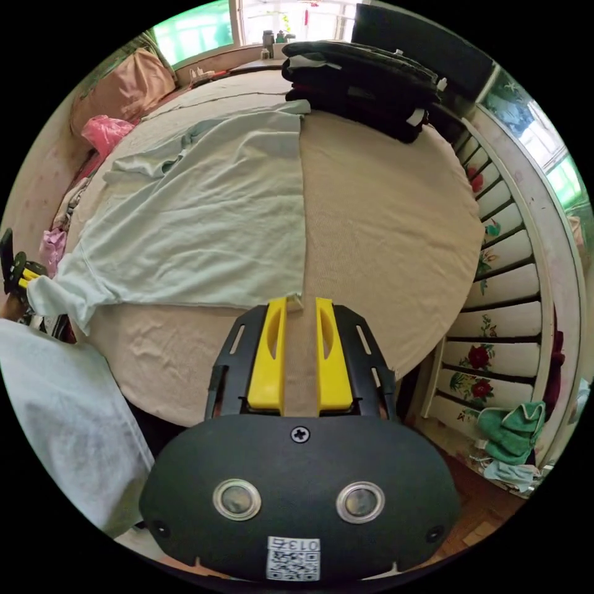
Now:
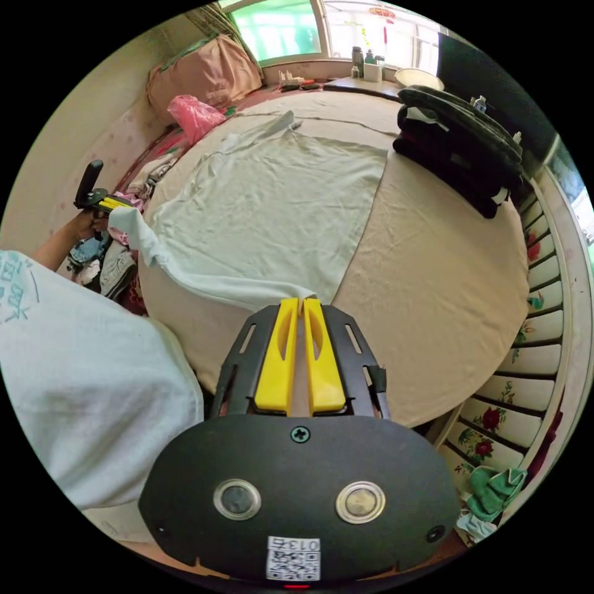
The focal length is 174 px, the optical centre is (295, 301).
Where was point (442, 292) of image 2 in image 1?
[362, 218]
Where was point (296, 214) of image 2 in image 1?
[177, 188]
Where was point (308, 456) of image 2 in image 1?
on the gripper
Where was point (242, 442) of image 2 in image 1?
on the gripper
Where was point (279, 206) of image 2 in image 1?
[162, 188]
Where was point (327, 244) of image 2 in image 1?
[206, 205]
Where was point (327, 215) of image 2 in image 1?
[207, 178]
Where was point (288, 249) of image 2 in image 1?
[168, 225]
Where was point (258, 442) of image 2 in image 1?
on the gripper
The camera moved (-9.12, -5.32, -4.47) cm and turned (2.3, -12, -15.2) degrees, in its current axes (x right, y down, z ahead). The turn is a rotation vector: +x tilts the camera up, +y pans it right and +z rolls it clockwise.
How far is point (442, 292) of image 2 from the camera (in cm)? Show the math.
In image 1: (362, 218)
Lens distortion: too large to triangulate
Depth ~ 22.5 cm
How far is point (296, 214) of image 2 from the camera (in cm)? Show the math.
In image 1: (177, 188)
Lens distortion: too large to triangulate
Depth ~ 28.6 cm
